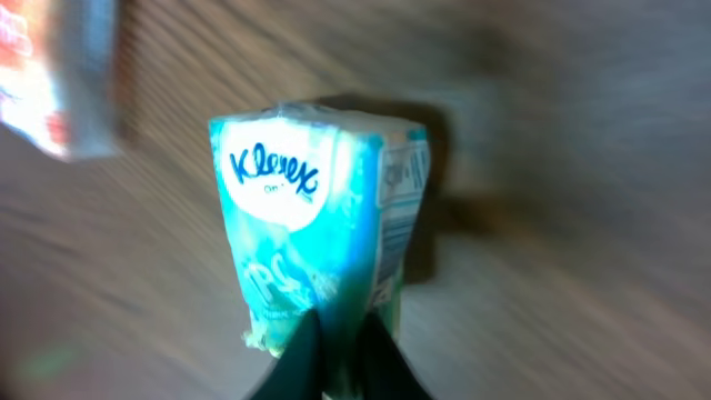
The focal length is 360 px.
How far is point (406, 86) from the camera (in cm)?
10.7
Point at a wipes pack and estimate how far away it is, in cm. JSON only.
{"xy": [322, 168], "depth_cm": 7.9}
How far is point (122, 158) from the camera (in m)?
0.162
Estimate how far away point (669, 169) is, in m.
0.089
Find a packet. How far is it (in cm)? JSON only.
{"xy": [58, 32], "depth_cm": 11.8}
